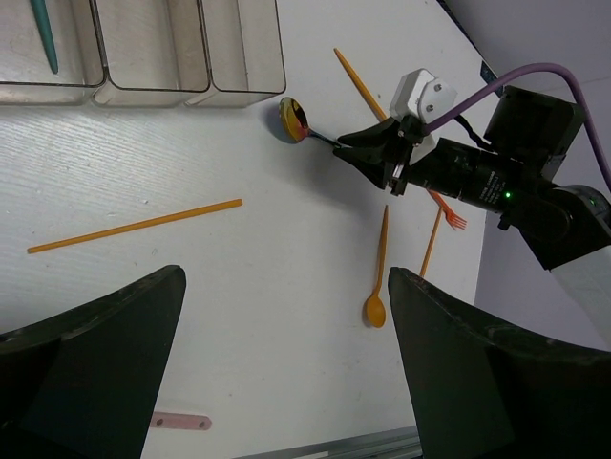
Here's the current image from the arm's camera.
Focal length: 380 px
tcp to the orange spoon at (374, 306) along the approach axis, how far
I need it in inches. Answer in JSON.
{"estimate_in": 6.9}

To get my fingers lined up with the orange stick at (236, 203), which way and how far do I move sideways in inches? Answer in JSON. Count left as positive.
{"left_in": 2.4}

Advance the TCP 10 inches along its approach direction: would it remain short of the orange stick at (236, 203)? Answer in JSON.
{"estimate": false}

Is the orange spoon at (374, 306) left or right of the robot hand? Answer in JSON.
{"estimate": "right"}

